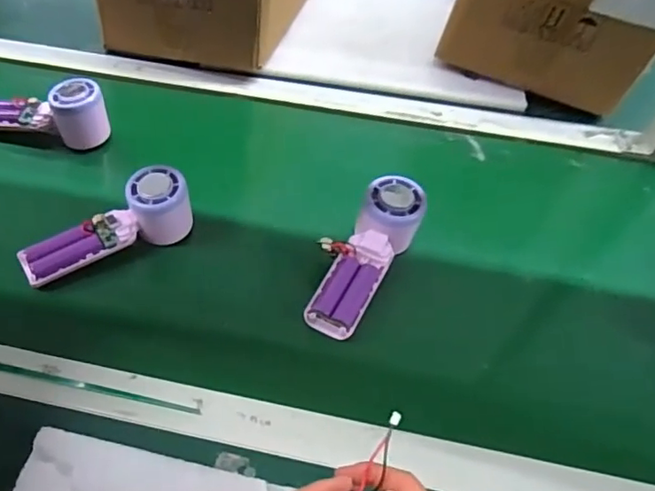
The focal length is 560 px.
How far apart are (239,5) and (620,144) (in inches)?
18.17

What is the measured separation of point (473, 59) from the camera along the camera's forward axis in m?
0.765

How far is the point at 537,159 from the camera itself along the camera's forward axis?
0.787 metres

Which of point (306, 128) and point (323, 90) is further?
point (306, 128)

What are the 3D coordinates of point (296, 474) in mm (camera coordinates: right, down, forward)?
(-23, 165, 391)

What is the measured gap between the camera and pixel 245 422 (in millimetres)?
418

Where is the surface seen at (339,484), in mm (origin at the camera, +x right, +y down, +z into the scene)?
(5, 138, 317)

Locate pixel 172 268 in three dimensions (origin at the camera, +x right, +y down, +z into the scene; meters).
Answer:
(-0.161, 0.023, 0.558)

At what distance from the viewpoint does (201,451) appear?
39.2cm

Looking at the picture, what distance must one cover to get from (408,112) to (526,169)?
7.11 inches

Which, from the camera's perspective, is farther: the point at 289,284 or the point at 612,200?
the point at 612,200

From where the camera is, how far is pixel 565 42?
0.724m

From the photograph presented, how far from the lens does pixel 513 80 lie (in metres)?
0.761

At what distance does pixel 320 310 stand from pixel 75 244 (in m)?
0.228

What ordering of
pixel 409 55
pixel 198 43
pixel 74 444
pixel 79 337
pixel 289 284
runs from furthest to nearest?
pixel 409 55 → pixel 198 43 → pixel 289 284 → pixel 79 337 → pixel 74 444

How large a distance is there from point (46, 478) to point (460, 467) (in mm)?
302

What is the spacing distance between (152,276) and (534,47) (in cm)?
51.0

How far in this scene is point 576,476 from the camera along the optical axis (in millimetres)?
460

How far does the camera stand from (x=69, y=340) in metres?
0.487

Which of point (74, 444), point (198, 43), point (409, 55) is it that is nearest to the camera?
point (74, 444)

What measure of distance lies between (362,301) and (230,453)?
0.178 m

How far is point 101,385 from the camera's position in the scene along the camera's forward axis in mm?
407

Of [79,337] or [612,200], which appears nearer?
[79,337]
